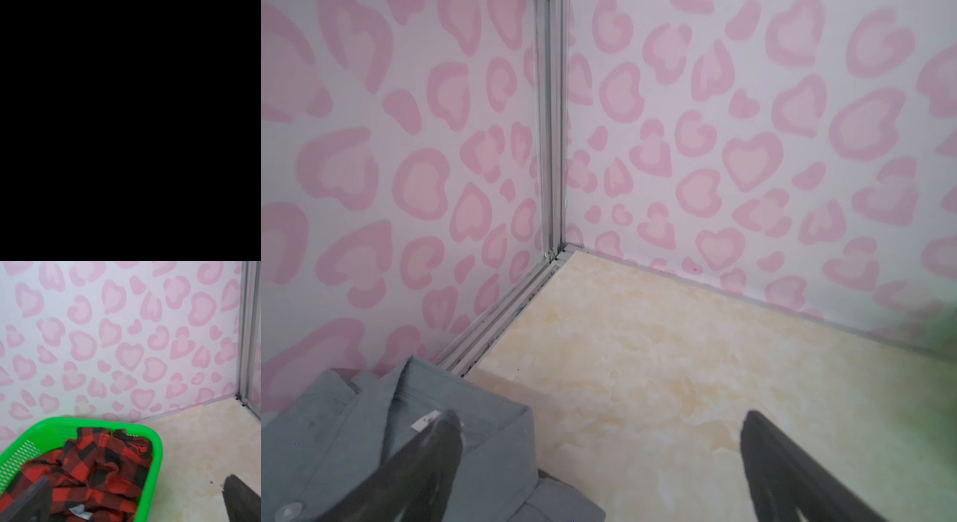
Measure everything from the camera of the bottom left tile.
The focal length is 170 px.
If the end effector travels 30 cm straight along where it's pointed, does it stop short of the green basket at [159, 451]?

no

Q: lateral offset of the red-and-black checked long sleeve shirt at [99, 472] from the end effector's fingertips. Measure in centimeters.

Maybe 6.9 cm left.

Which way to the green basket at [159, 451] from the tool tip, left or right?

Easy: right.

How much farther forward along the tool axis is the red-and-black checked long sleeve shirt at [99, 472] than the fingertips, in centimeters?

16.9 cm ahead.

